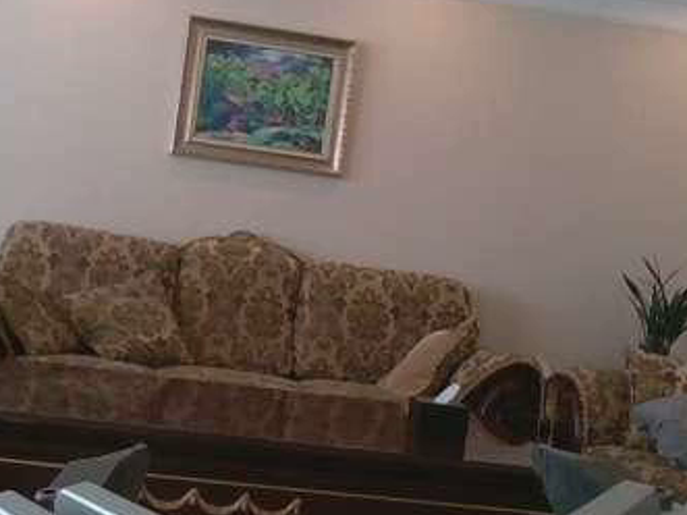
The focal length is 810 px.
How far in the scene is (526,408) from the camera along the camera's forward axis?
2.961 m

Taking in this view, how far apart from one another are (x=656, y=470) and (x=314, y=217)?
204.3cm

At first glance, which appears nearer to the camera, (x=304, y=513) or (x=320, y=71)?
(x=304, y=513)

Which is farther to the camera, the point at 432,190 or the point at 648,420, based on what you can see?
the point at 432,190

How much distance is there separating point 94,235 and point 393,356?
136.4 centimetres

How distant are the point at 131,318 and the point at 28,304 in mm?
405

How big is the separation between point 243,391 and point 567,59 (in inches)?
99.87

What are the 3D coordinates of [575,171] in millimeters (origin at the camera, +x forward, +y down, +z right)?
(3982, -413, 1116)

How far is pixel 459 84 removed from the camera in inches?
153.98

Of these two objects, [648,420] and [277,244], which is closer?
[648,420]

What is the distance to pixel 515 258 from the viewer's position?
3.926 m

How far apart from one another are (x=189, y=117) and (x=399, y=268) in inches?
47.22

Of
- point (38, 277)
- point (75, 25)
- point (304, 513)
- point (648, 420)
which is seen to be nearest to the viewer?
point (304, 513)

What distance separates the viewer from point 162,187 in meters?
3.700

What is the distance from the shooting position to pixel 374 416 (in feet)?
7.187

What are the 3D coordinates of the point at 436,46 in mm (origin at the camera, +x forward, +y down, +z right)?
(3900, -998, 439)

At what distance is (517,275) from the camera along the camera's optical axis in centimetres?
392.5

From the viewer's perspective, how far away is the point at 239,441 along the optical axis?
165.0 centimetres

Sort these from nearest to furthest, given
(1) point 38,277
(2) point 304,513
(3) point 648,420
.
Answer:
(2) point 304,513, (3) point 648,420, (1) point 38,277

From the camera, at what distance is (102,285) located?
3.304m

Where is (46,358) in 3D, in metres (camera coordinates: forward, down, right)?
(2.810, 0.356, -1.048)

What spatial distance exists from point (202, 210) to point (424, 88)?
119.6 centimetres

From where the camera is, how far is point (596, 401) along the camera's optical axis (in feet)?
8.657
